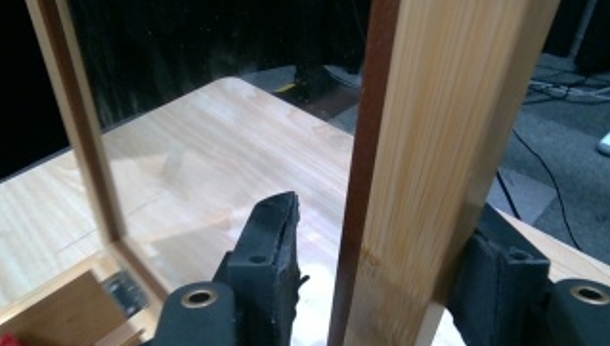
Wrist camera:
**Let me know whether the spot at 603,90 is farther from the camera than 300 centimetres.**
No.

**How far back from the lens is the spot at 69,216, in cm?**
42.9 centimetres.

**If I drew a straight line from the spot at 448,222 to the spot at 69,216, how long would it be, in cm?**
44.6 centimetres.

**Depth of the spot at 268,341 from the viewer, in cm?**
7.3 centimetres.

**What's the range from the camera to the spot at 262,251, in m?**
0.076 metres.

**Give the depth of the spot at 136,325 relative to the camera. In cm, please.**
24.4 centimetres.

